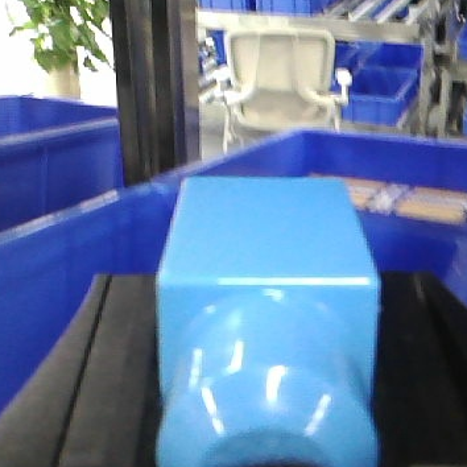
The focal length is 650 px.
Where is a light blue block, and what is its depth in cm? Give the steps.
Position in the image: (269, 282)
Opposite edges: (158, 329), (376, 329)
Span in the image = 376 - 158 = 218 px
Real span ~ 3.0 cm
Distance from the camera = focal length * real span / span in the image = 650 * 3.0 / 218 = 8.9 cm
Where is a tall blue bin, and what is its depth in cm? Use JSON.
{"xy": [32, 157], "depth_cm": 83.6}
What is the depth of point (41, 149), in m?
0.851
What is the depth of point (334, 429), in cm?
7.6
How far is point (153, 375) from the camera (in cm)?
9.1
